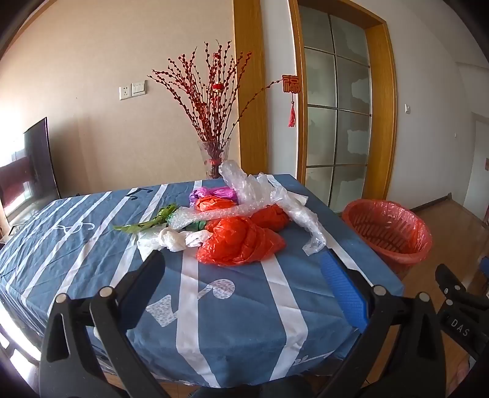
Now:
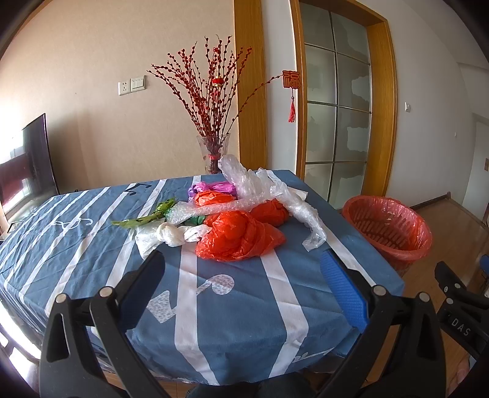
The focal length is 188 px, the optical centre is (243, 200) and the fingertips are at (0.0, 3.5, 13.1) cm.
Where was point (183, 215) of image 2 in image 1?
[185, 220]
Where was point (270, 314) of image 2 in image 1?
[270, 318]
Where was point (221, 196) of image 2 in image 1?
[222, 202]
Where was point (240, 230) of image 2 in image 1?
[241, 235]
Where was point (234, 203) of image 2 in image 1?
[235, 209]
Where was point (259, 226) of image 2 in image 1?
[260, 231]
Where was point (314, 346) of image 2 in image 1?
[313, 349]
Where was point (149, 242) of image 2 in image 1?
[151, 247]
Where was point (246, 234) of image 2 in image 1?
[246, 239]
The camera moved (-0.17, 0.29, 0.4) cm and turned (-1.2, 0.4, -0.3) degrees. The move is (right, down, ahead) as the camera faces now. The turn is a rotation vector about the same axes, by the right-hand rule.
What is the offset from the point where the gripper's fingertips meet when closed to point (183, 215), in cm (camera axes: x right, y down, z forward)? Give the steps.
In image 1: (185, 220)
Lens distortion: small
Corrected for the turn = (185, 220) rotated by (1.2, -0.4, 0.3) degrees = (184, 216)
Disparity in x = 184 - 183 = 1 px, too small to triangulate
Estimated depth ~ 33.6 cm
Right of the camera ~ -11.0 cm
Down from the camera ~ 2.8 cm
From the fingertips = (right, down, depth) - fingertips = (-11.0, 2.8, 33.6) - (0.0, 3.5, 13.1) = (-11.0, -0.7, 20.5) cm
Between the fingers? no
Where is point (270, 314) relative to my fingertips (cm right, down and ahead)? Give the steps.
In image 1: (270, 318)
Lens distortion: too large to triangulate
Estimated depth ~ 20.2 cm
Right of the camera ~ 3.4 cm
Down from the camera ~ 14.2 cm
From the fingertips = (right, down, depth) - fingertips = (3.4, 14.2, 20.2) - (0.0, 3.5, 13.1) = (3.4, 10.7, 7.1) cm
Between the fingers? no
